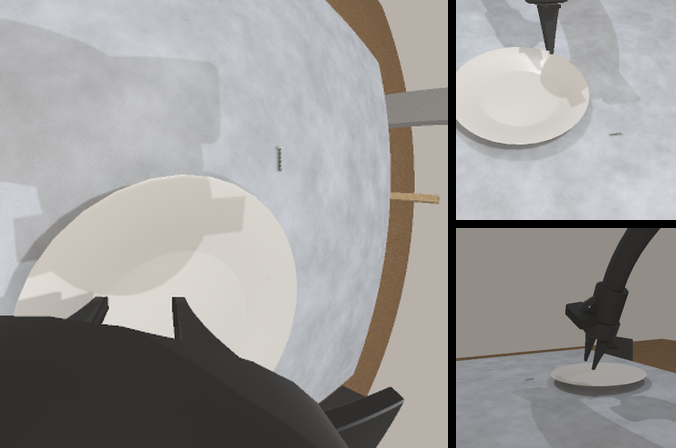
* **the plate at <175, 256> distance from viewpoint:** 179 mm
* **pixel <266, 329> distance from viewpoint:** 240 mm
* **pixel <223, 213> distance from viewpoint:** 188 mm
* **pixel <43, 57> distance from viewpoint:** 113 mm
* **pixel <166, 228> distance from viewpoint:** 166 mm
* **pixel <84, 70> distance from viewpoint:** 131 mm
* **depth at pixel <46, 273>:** 113 mm
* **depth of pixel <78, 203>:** 139 mm
